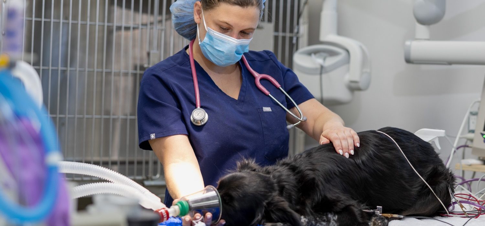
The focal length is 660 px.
- Report the depth value at the thin white cable located at (x=415, y=170). Round it.
- About 1.6 meters
- what depth is the stethoscope at
Round it.
- About 1.7 meters
- Which is the more distant of the face mask ear loop located at (x=204, y=25) and pixel (x=15, y=180)?
- The face mask ear loop located at (x=204, y=25)
- Between the thin white cable located at (x=415, y=170) and the navy blue scrub top located at (x=223, y=113), what's the distance? Round it.
- About 0.5 meters
- Find the depth of the navy blue scrub top. Round it.
- About 1.8 meters
